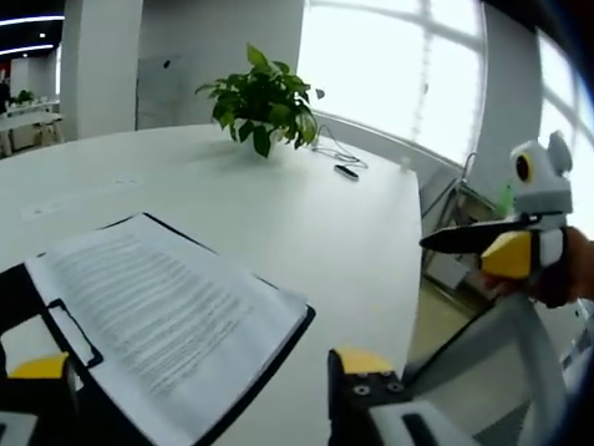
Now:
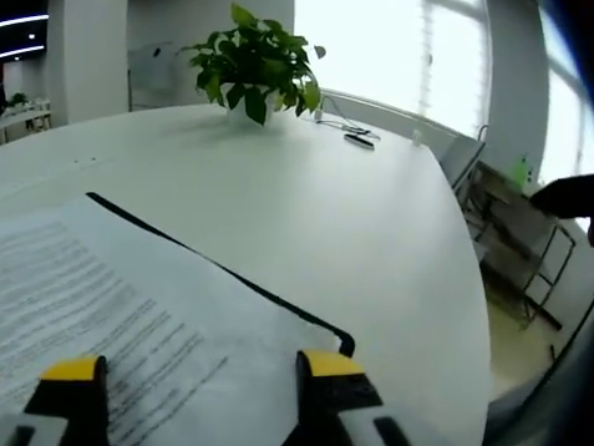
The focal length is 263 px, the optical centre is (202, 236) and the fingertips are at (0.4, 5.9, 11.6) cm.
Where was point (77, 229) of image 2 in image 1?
[147, 241]
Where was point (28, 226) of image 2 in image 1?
[106, 236]
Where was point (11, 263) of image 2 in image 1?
[107, 262]
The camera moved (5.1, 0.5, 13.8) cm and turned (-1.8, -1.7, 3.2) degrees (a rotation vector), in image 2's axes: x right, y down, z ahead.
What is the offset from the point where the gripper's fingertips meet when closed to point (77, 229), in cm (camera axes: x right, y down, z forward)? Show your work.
In image 1: (147, 241)
Lens distortion: too large to triangulate
Estimated depth ≈ 22.5 cm
Right of the camera ≈ -11.6 cm
Down from the camera ≈ -0.6 cm
Offset = (right, down, depth) − fingertips = (-11.6, -0.6, 22.5) − (0.4, 5.9, 11.6) = (-12.0, -6.5, 10.9) cm
Between the fingers? no
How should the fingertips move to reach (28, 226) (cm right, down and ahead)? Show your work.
In image 1: (106, 236)
Lens distortion: too large to triangulate
Estimated depth ≈ 22.9 cm
Right of the camera ≈ -18.1 cm
Down from the camera ≈ -1.1 cm
Offset = (right, down, depth) − fingertips = (-18.1, -1.1, 22.9) − (0.4, 5.9, 11.6) = (-18.5, -7.0, 11.3) cm
Between the fingers? no
